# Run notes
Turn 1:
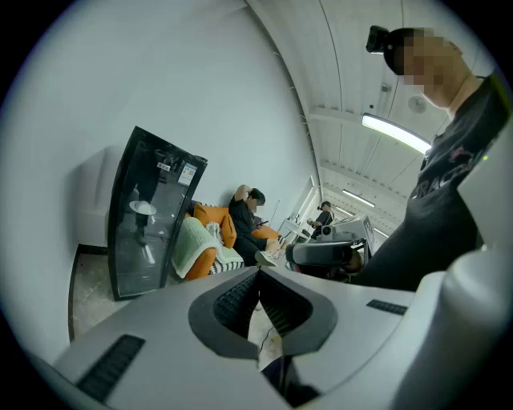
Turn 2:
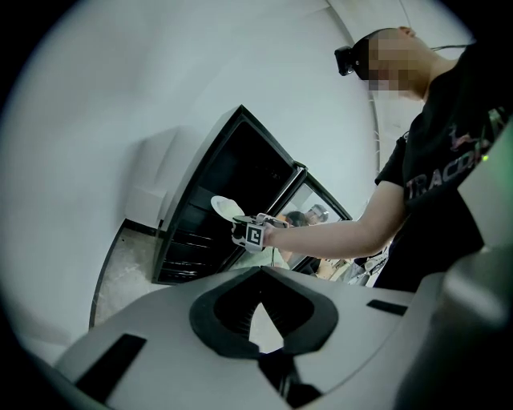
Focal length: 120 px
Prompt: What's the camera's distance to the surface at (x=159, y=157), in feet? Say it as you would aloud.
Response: two feet

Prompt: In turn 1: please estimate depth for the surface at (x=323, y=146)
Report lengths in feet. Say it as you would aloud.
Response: nine feet

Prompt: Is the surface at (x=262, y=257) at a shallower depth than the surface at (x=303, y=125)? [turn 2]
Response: yes

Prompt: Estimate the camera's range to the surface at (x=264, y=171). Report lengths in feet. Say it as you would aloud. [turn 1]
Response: six feet

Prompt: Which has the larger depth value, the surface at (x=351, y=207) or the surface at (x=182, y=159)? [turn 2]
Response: the surface at (x=351, y=207)

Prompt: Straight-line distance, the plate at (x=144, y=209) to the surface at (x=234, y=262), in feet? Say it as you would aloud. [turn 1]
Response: three feet

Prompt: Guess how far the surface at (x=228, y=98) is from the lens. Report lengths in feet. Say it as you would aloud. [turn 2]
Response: two feet

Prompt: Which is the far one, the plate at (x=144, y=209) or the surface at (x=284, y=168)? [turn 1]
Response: the surface at (x=284, y=168)

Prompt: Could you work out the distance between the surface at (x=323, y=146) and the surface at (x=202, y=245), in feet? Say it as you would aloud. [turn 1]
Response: eleven feet

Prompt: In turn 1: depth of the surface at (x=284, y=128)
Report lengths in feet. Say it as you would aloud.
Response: six feet

